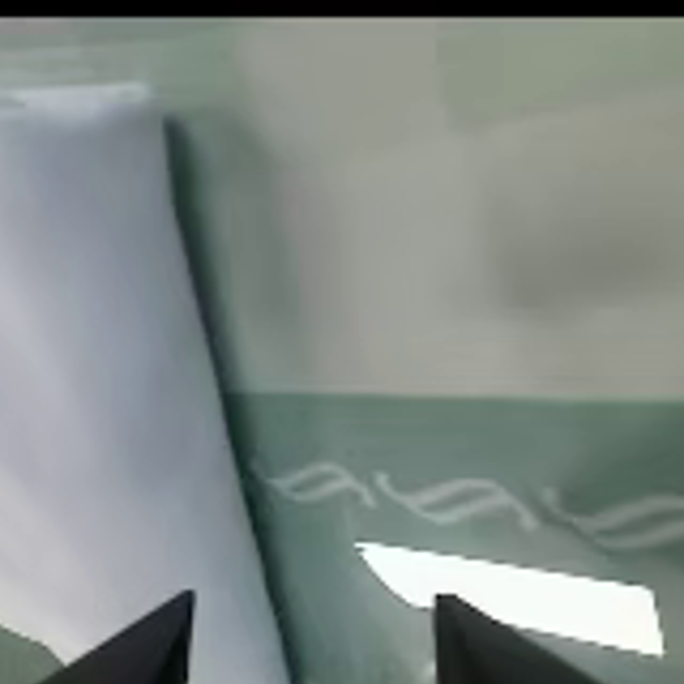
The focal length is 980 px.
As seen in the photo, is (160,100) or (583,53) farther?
(160,100)

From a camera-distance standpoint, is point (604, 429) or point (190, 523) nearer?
point (604, 429)

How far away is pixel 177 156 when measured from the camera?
0.647 ft

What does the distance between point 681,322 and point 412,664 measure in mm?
107

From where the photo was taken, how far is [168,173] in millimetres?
200

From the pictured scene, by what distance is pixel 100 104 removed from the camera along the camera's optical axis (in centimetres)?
19.3

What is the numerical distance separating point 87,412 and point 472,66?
4.40 inches

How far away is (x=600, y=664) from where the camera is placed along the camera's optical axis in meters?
0.174

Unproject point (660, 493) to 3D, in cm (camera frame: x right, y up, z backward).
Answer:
(4.9, -2.4, -15.3)

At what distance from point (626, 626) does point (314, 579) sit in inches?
3.13

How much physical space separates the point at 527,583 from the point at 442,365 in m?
0.044

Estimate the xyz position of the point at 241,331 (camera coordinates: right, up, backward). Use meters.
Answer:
(-0.021, 0.002, -0.205)

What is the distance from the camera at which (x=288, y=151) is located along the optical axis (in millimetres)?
176

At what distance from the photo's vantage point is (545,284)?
0.498ft

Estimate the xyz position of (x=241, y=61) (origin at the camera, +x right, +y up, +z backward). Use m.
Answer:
(-0.018, 0.049, -0.175)

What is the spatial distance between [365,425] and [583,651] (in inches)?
2.29

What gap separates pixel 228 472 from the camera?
222 mm

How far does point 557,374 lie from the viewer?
157 millimetres

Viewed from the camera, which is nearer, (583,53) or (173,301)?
(583,53)

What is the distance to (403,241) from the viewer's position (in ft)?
0.547

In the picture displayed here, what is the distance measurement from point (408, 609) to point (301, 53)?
0.113 m
